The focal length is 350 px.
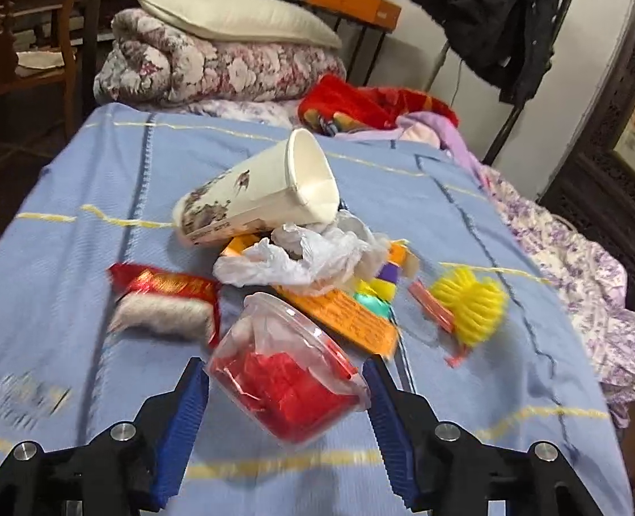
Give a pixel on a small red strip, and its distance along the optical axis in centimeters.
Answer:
(431, 305), 19.5 centimeters

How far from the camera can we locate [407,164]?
0.413 metres

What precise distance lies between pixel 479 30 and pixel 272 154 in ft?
2.844

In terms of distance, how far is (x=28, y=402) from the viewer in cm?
10.8

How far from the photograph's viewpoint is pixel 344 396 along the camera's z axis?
98 millimetres

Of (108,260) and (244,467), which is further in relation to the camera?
(108,260)

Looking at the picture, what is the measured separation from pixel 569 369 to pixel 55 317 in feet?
1.231

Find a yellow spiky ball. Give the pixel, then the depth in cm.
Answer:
[473, 305], 19.9 cm

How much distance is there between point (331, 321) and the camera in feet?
0.583

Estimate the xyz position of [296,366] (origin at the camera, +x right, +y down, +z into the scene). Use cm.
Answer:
(-0.6, 3.0, 9.5)

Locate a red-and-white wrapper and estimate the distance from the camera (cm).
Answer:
[167,299], 15.0 cm

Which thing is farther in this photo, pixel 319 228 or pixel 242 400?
pixel 319 228

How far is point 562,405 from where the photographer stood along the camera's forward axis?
20.3cm

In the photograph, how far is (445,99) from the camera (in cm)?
130.3

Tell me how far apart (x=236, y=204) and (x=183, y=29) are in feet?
2.822

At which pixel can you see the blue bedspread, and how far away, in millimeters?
(59, 265), 165 millimeters

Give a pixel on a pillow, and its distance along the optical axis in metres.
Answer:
(235, 18), 0.800 metres

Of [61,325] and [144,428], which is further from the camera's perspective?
[61,325]

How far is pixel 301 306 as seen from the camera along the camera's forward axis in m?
0.174

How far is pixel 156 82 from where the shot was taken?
2.367 ft

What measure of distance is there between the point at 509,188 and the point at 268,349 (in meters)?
1.074

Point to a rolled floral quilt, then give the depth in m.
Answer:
(229, 72), 0.821 m

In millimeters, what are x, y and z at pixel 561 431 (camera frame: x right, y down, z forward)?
(181, 121, 184)
